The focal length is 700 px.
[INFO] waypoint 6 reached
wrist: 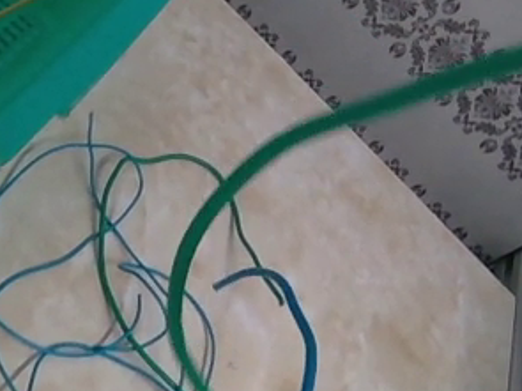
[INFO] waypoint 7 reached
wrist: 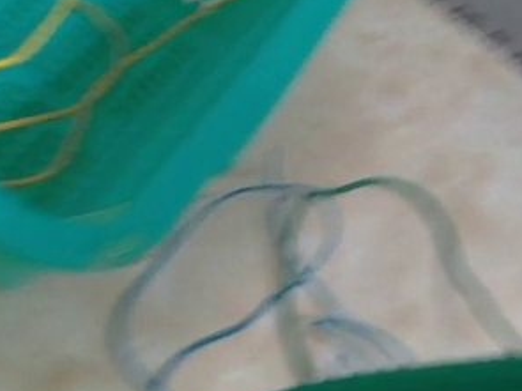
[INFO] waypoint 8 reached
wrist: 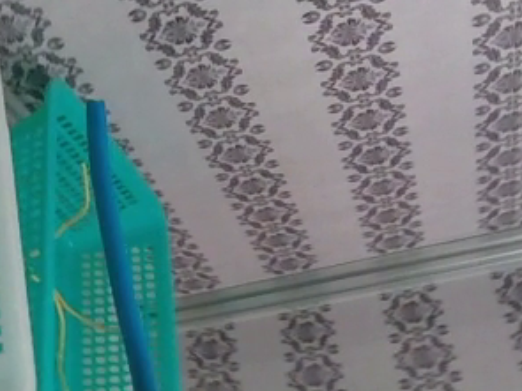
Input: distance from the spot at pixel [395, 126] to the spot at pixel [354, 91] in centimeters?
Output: 7.3 cm
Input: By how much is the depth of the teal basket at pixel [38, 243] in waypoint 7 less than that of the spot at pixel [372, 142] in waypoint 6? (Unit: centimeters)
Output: 53.0 cm
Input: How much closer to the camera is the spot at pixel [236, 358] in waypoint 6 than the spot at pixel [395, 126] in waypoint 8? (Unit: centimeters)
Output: 35.5 cm
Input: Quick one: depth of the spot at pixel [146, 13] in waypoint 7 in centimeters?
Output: 36.9 cm
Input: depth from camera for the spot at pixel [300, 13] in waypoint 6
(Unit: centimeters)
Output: 64.4 cm
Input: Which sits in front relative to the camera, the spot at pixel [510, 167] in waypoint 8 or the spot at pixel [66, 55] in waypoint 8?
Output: The spot at pixel [66, 55] in waypoint 8
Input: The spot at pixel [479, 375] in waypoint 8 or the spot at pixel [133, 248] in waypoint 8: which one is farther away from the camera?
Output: The spot at pixel [479, 375] in waypoint 8
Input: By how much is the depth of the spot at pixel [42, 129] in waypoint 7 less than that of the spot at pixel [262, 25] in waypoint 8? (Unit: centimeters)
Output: 30.3 cm
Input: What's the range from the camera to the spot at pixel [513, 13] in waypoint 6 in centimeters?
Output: 59.4 cm
